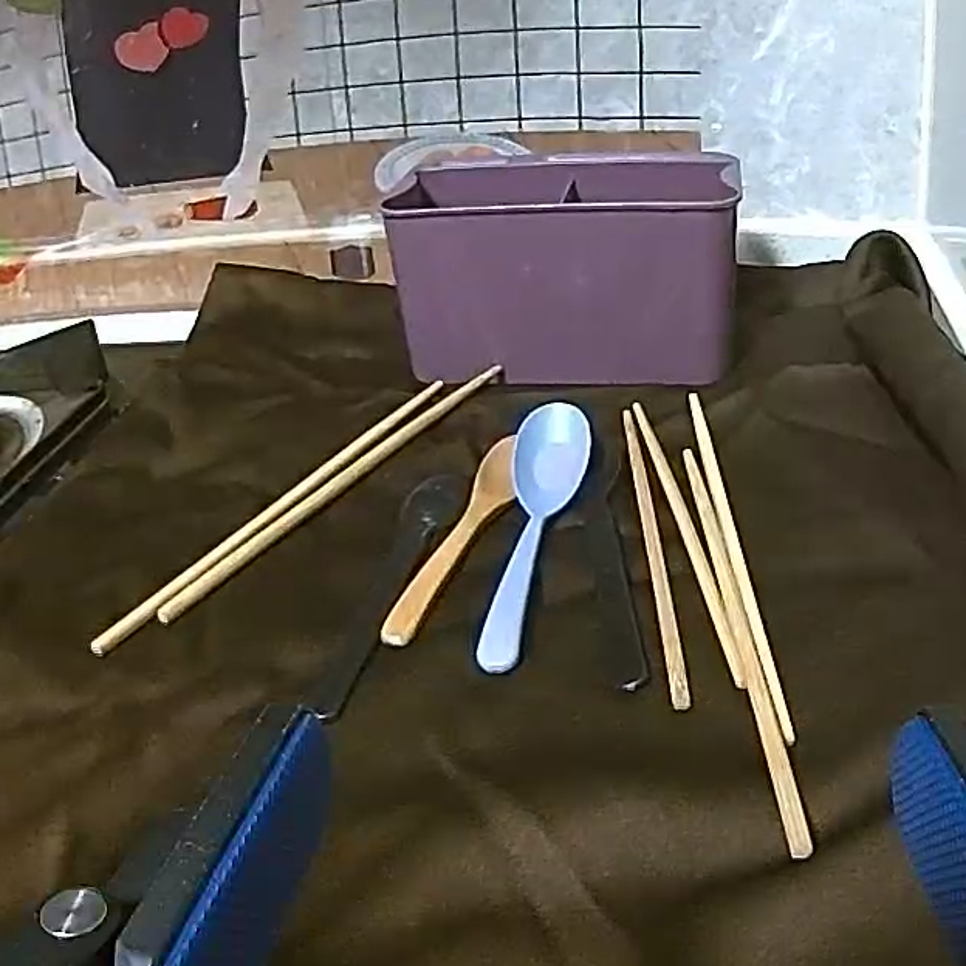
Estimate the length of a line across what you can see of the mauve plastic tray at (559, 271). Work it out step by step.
Real span ≈ 18.1 cm
Opposite edges: (393, 268), (734, 268)
Apparent span = 734 − 393 = 341 px
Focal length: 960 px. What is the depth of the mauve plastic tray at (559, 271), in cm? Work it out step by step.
Distance = focal length × real span / apparent span = 960 × 18.1 / 341 = 51.0 cm
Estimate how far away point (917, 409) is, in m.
0.427
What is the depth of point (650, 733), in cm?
29.8
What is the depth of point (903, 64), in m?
0.558
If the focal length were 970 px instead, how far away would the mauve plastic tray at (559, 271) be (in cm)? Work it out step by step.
Distance = focal length × real span / apparent span = 970 × 18.1 / 341 = 51.5 cm
